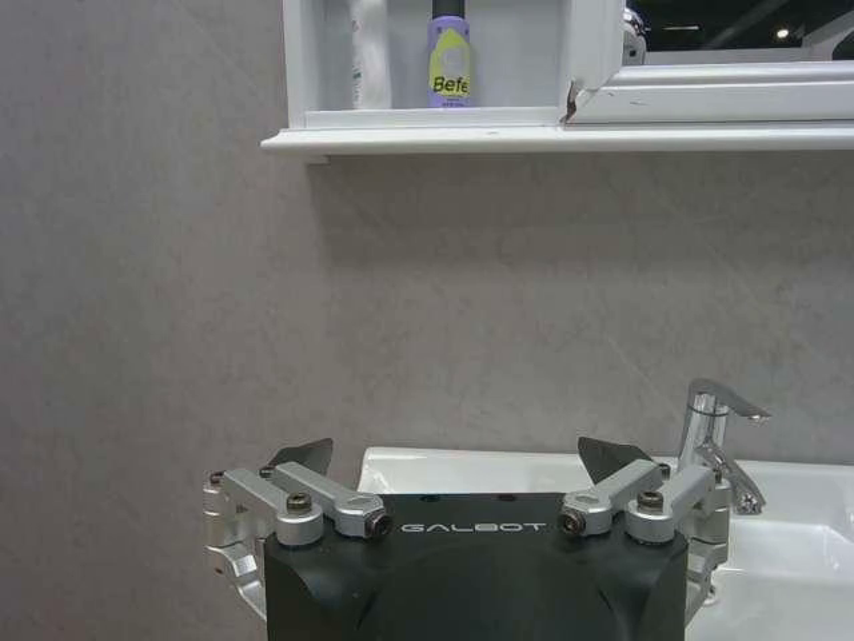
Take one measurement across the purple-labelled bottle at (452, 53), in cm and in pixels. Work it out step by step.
Physical size ≈ 4.4 cm
Endpoints: (428, 53), (471, 54)
Size in pixels = √((471 - 428)² + (54 - 53)²) = 43 px
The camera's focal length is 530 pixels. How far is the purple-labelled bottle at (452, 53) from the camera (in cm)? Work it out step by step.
Depth = focal length · physical size / size in pixels = 530 · 4.4 / 43 = 54.2 cm
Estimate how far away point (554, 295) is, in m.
0.637
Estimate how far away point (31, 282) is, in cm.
70.7
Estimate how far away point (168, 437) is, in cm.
73.7
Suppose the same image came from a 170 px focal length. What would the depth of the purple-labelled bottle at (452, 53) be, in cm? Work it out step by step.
Depth = focal length · physical size / size in pixels = 170 · 4.4 / 43 = 17.4 cm
